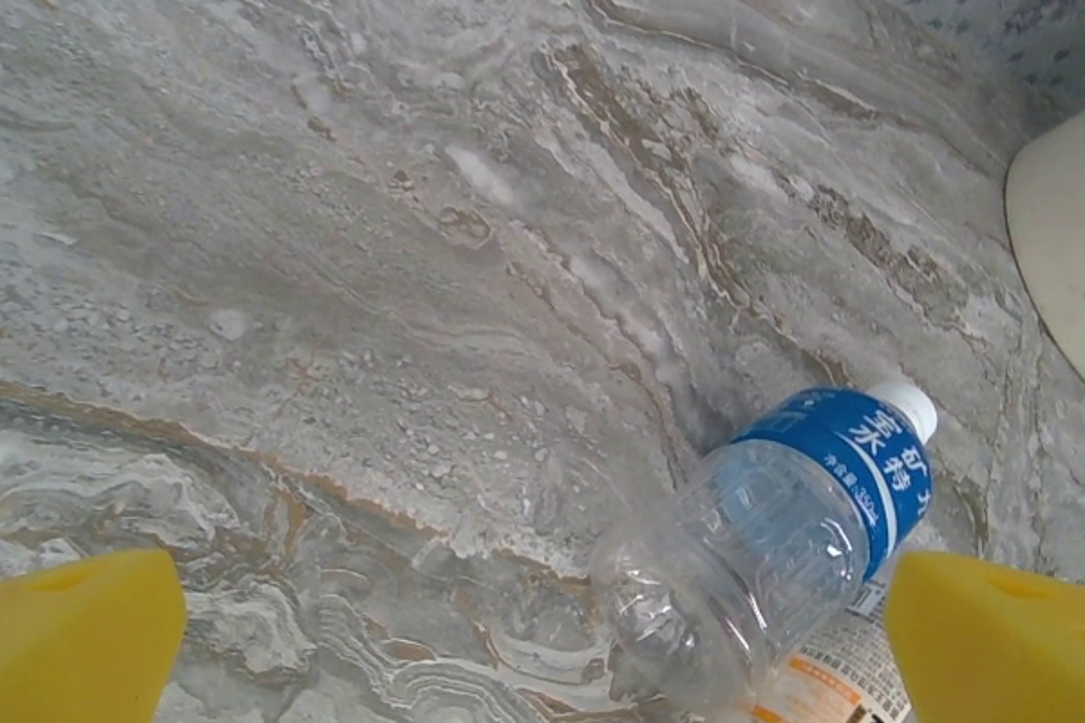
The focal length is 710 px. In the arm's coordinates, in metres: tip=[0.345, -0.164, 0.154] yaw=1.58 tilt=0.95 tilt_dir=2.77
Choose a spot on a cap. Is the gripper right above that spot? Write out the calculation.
Cap: at (914, 405)
Spot straight below the gripper: (317, 615)
Gap right in the image ≈ 0.216 m
Gap up in the image ≈ 0.079 m
Image right, in the arm's axes = (cos(yaw), sin(yaw)) = (cos(1.58), sin(1.58)) = (-0.009, 1.000)
Image up, in the arm's axes = (-sin(yaw), cos(yaw)) = (-1.000, -0.009)
Move = gap right × image right + gap up × image up = 0.216 × (-0.009, 1.000) + 0.079 × (-1.000, -0.009) = (-0.081, 0.215) m
New position = tip + move = (0.345, -0.164) + (-0.081, 0.215) = (0.264, 0.051) m
Distance to move = √((-0.081)² + 0.215²) = 0.230 m
Lined up (within 0.02 m)? 0.230 ≥ 0.02, so no
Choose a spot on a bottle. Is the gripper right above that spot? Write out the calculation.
Bottle: at (727, 572)
Spot straight below the gripper: (317, 615)
Gap right in the image ≈ 0.103 m
Gap up in the image ≈ 0.012 m
Image right, in the arm's axes = (cos(yaw), sin(yaw)) = (cos(1.58), sin(1.58)) = (-0.009, 1.000)
Image up, in the arm's axes = (-sin(yaw), cos(yaw)) = (-1.000, -0.009)
Move = gap right × image right + gap up × image up = 0.103 × (-0.009, 1.000) + 0.012 × (-1.000, -0.009) = (-0.013, 0.103) m
New position = tip + move = (0.345, -0.164) + (-0.013, 0.103) = (0.332, -0.061) m
Distance to move = √((-0.013)² + 0.103²) = 0.104 m
Lined up (within 0.02 m)? 0.104 ≥ 0.02, so no
